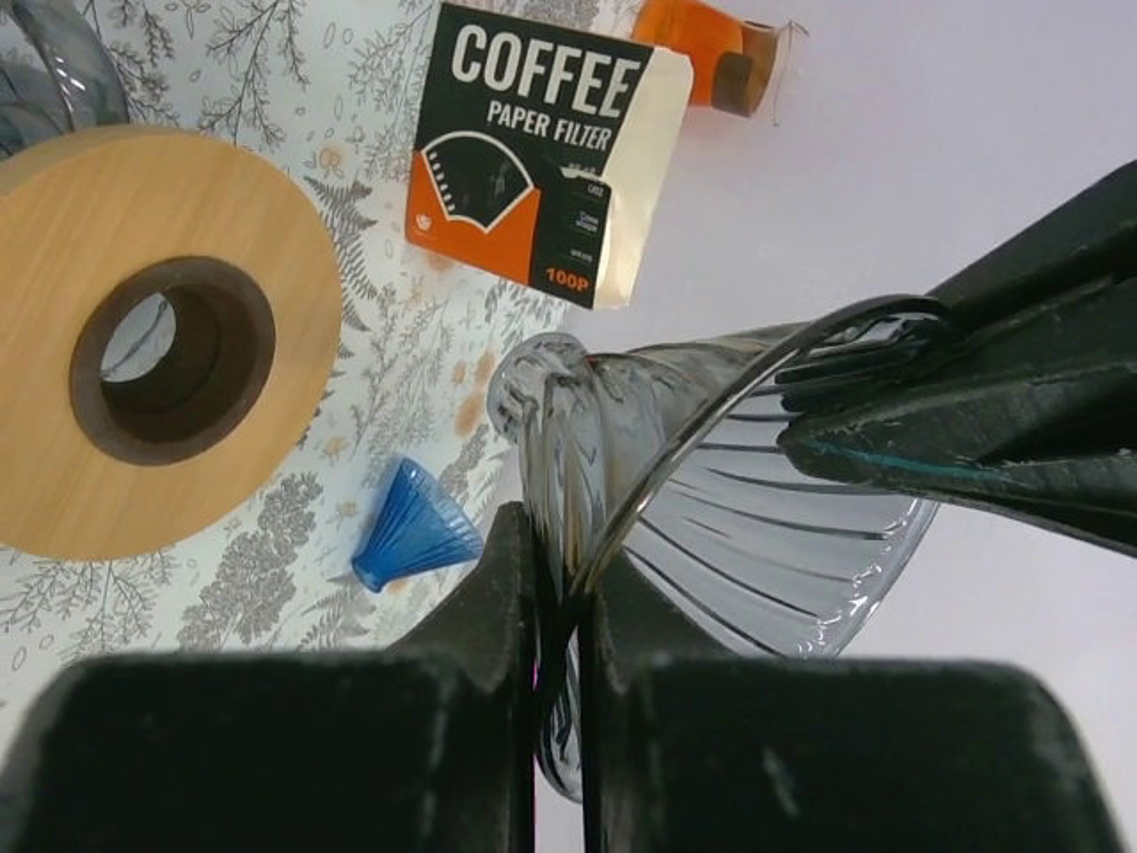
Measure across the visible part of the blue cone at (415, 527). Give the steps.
True size ~ 8.9 cm
Opposite edges: (357, 578), (450, 498)
Size in the image = sqrt((450 - 357)**2 + (578 - 498)**2) = 123 px
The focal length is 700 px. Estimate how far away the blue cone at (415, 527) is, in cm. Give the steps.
Distance = focal length * true size / size in the image = 700 * 8.9 / 123 = 50.7 cm
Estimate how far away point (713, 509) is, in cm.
16.4
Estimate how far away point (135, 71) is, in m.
0.250
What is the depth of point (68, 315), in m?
0.157
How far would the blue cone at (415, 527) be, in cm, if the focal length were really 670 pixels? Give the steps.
Distance = focal length * true size / size in the image = 670 * 8.9 / 123 = 48.5 cm
